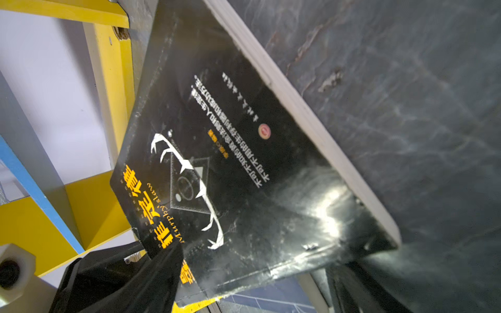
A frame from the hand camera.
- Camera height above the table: 8 cm
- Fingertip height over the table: 3 cm
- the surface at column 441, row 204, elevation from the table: 0 cm
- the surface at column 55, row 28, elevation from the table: 2 cm
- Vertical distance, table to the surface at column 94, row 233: 8 cm
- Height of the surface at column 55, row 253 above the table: 15 cm
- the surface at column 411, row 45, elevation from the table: 0 cm
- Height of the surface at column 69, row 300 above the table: 11 cm
